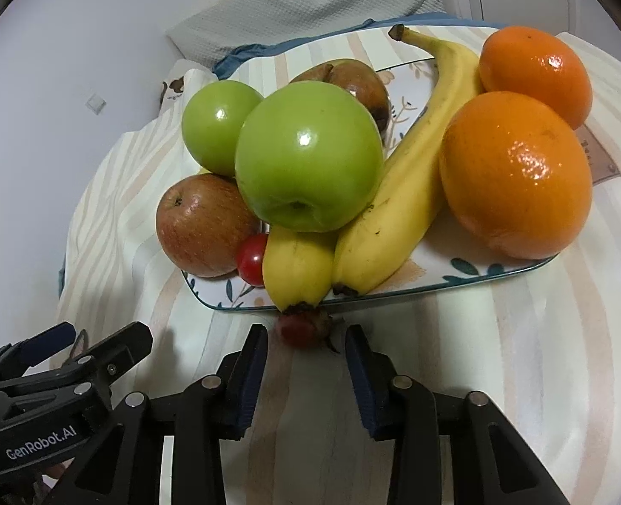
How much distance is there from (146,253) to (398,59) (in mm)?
245

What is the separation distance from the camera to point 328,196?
7.7 cm

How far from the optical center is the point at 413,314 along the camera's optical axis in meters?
0.10

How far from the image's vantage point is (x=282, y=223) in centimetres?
9.1

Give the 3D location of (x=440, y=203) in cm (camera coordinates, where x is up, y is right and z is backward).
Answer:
(1.9, 5.0, -9.2)

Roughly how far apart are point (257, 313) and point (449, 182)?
107mm

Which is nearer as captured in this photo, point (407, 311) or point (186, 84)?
point (407, 311)

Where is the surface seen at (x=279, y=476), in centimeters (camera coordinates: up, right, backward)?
(-9.7, -1.3, -8.3)

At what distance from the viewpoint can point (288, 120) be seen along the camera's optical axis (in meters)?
0.07

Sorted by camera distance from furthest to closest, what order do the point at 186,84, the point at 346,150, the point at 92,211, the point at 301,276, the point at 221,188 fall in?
the point at 92,211 → the point at 186,84 → the point at 221,188 → the point at 301,276 → the point at 346,150

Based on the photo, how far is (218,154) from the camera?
0.11 meters

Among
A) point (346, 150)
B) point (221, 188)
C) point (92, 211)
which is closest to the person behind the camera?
point (346, 150)

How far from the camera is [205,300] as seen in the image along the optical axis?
0.14 m

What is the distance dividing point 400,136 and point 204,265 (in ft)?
0.42

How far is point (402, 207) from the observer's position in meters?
0.09

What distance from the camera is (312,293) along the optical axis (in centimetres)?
9.8

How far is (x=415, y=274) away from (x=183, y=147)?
0.24m

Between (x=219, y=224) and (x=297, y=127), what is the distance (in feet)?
0.22

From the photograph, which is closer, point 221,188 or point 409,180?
point 409,180

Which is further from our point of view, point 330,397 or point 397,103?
point 397,103

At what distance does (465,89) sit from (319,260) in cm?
10.0

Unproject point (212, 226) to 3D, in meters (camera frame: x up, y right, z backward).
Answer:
(0.012, -0.046, -0.119)

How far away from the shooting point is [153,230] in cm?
18.9
